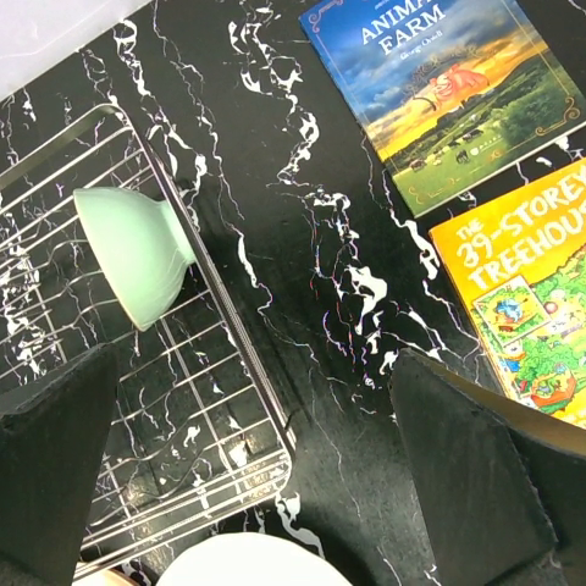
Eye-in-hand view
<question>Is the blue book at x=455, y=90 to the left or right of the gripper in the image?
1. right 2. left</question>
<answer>1</answer>
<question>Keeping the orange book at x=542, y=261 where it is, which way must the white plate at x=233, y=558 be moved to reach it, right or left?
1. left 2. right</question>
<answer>2</answer>
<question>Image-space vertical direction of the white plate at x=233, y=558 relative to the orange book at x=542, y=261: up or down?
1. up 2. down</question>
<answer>2</answer>
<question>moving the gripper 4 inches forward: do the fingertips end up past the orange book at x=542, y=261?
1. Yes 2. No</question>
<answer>2</answer>
